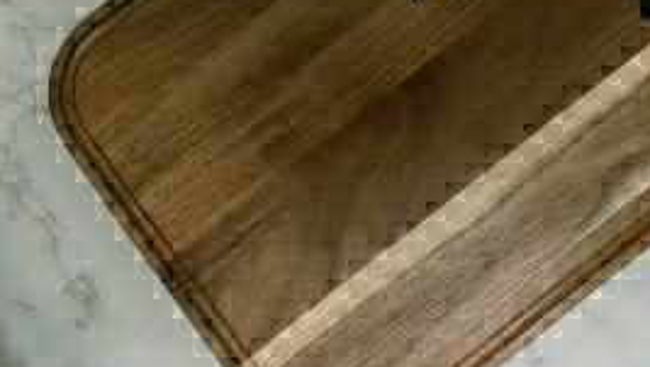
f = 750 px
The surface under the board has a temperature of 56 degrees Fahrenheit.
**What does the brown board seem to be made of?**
It seems to be made of strips of wood in lighter and darker shades.

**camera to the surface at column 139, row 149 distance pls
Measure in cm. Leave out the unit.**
46.1

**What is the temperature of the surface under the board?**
The surface under the board is at 56 degrees Fahrenheit.

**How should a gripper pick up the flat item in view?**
Grip it firmly by an edge and keep it level while lifting, since it is wide and flat.

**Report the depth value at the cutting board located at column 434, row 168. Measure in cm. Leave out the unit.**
43.6

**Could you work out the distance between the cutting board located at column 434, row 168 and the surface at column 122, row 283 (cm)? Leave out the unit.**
19.9

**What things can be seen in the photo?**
A wooden cutting board lies on a white marble-patterned surface.

